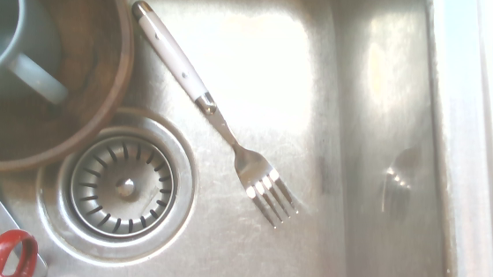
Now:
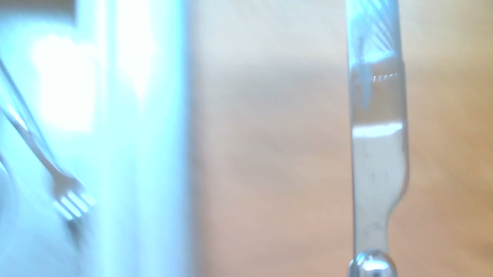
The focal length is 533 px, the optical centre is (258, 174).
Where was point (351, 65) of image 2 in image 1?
out of view
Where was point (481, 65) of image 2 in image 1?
out of view
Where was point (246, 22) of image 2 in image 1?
out of view
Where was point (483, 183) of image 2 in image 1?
out of view
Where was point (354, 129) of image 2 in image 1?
out of view
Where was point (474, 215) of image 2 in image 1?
out of view
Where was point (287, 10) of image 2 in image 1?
out of view
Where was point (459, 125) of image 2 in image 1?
out of view
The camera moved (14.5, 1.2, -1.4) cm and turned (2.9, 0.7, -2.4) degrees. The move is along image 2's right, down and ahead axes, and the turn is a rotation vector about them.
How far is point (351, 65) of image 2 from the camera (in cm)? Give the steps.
Same point in image 1: out of view, so can't triangulate
Depth by eye ~ 22.1 cm
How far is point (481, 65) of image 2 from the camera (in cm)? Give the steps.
Same point in image 1: out of view, so can't triangulate
Depth by eye ~ 22.0 cm
